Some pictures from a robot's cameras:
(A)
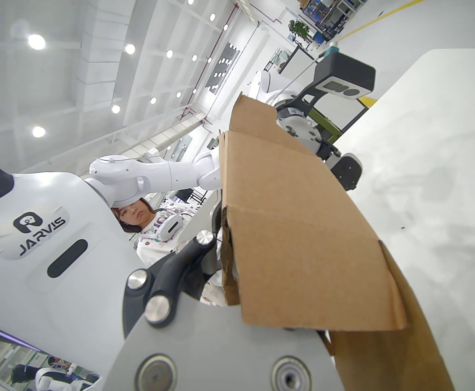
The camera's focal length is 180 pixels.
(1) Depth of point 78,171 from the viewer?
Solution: 14.4 ft
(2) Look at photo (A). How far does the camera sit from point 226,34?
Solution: 18.0 ft
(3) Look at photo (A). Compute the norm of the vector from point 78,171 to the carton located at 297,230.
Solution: 19.5 ft
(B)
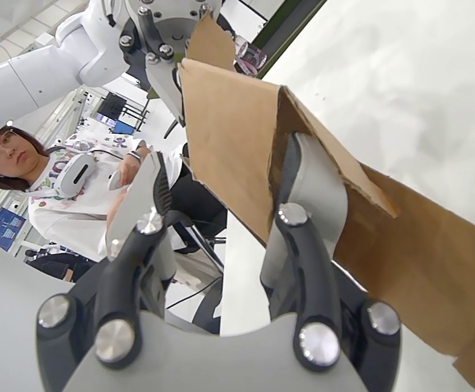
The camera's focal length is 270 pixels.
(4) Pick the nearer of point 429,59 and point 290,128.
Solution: Point 290,128
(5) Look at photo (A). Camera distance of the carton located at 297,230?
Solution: 0.2 ft
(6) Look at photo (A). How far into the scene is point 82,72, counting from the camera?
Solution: 12.0 ft
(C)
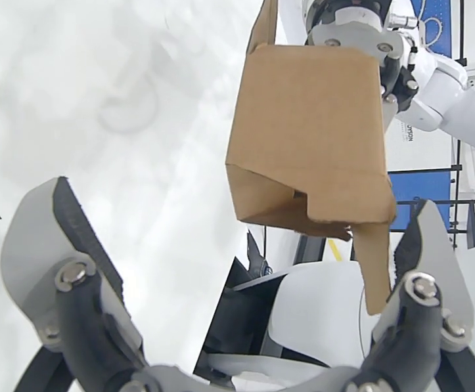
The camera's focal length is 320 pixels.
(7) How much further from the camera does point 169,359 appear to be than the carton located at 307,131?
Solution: 0.6 ft
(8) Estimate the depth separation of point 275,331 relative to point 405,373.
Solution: 1.7 ft
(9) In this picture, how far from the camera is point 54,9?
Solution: 0.8 ft
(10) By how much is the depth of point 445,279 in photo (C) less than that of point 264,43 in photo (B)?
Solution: 3.3 ft
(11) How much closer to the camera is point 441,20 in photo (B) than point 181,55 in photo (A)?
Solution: 16.4 ft
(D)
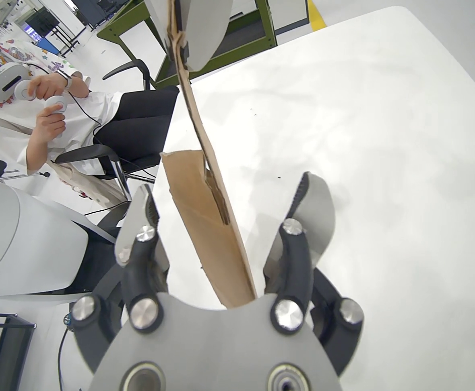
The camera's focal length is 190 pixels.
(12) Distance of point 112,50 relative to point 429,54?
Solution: 11.3 ft
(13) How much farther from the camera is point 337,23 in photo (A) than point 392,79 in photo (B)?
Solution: 9.5 ft
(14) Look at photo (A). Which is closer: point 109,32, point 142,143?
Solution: Point 109,32
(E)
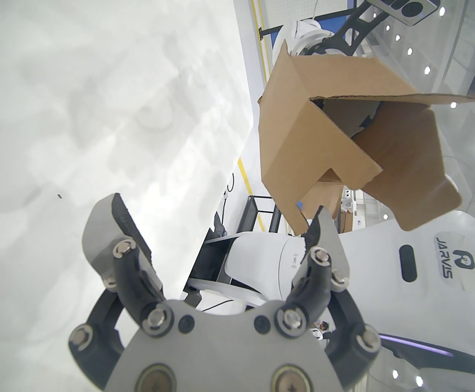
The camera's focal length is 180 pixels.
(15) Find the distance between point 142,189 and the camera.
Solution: 0.8 ft
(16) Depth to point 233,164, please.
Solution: 1.8 ft
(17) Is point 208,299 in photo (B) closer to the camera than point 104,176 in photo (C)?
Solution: No
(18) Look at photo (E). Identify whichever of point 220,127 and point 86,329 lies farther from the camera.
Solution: Point 220,127
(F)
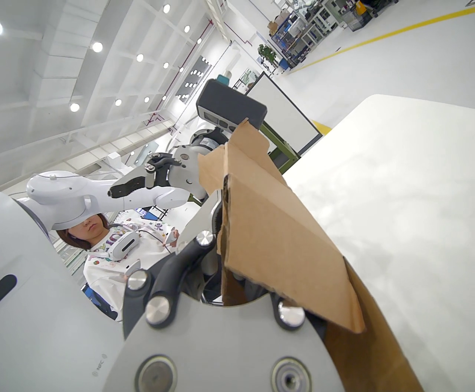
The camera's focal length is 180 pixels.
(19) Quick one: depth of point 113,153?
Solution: 15.8 ft
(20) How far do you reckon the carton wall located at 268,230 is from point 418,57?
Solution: 6.2 ft
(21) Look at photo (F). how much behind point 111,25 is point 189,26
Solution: 5.2 ft
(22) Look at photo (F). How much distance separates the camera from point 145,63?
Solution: 16.1 ft
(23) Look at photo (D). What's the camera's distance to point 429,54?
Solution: 0.9 ft
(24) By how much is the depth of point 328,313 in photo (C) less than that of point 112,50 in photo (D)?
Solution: 6.0 ft
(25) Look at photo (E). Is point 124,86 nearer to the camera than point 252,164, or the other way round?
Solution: Point 124,86
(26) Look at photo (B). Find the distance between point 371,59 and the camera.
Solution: 1.0 ft
